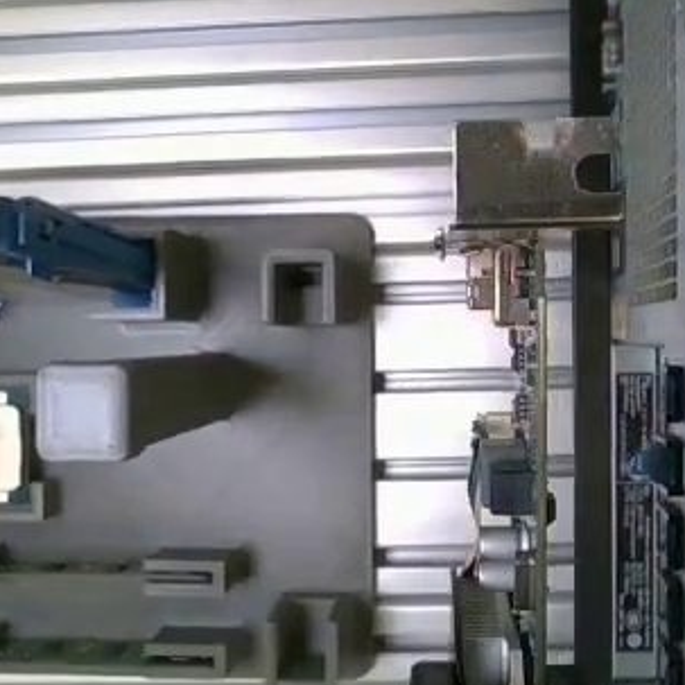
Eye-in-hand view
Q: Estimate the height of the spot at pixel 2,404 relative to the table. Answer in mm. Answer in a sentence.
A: The spot at pixel 2,404 is 22 mm above the table.
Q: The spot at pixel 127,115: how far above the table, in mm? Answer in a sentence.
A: Relative to the table, the height of the spot at pixel 127,115 is 0 mm.
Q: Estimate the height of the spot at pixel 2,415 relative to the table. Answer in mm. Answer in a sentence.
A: The spot at pixel 2,415 is 25 mm above the table.
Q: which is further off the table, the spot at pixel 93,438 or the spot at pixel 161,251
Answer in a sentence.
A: The one that's higher is the spot at pixel 93,438.
